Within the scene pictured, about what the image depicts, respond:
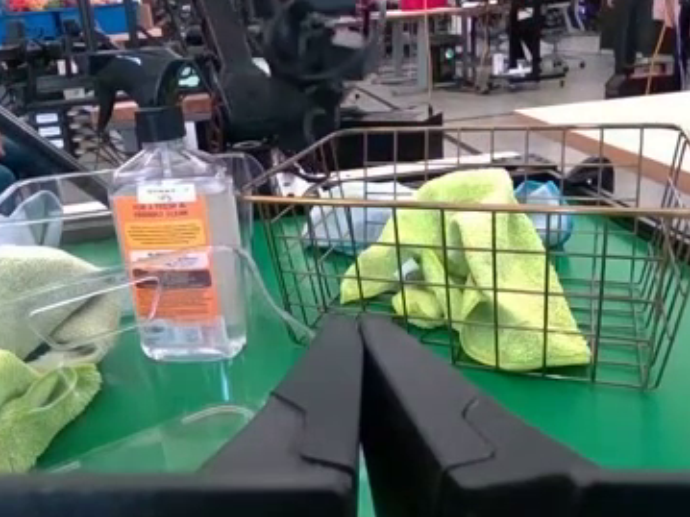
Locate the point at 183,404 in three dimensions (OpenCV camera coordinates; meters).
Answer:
(-0.108, 0.097, 0.406)

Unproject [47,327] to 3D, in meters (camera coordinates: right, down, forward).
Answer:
(-0.205, 0.048, 0.411)

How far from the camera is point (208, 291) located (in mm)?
432

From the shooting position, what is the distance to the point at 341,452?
0.062 m

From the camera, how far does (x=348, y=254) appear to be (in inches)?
23.89

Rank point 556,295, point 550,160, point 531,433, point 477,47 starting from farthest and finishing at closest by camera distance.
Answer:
point 477,47, point 550,160, point 556,295, point 531,433

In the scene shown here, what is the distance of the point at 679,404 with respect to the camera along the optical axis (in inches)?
14.93

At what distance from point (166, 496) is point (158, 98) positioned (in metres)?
0.388

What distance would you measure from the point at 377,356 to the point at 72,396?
0.349 m

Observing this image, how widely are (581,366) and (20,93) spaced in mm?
2134

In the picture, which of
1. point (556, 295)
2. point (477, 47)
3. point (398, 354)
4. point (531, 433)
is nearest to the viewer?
point (531, 433)

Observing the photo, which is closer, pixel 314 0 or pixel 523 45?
pixel 314 0

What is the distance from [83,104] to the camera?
1966mm

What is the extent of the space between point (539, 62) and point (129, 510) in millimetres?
5429

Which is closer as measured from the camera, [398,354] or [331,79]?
[398,354]

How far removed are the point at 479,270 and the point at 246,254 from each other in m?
0.166

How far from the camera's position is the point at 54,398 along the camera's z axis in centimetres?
36.8

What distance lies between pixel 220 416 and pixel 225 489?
37.5cm

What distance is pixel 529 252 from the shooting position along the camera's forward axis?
40.6cm

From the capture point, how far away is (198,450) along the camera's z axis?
0.361m

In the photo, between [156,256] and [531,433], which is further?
[156,256]

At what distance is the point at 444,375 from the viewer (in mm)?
81

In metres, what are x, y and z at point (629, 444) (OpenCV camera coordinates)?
(0.153, 0.101, 0.350)
